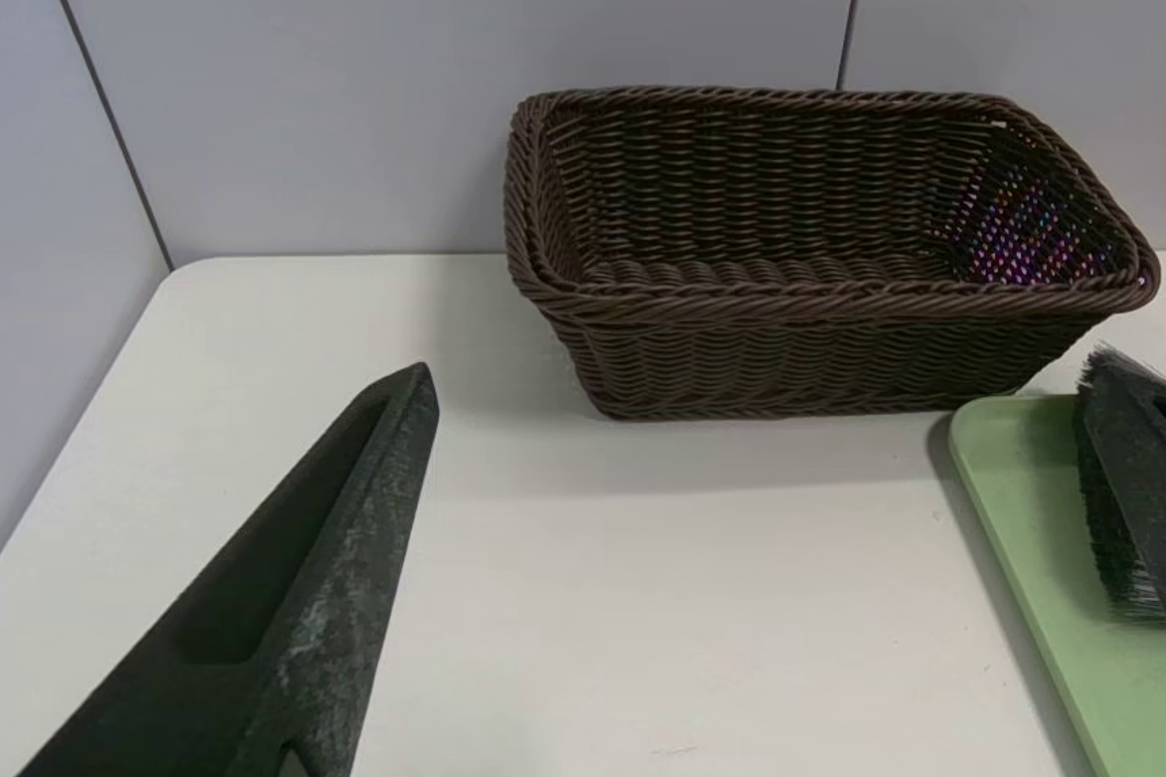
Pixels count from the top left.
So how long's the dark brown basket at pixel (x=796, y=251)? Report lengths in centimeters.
Best guess, 29.4 centimeters.

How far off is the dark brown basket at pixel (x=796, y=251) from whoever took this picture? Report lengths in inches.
The dark brown basket at pixel (x=796, y=251) sits about 21.6 inches away.

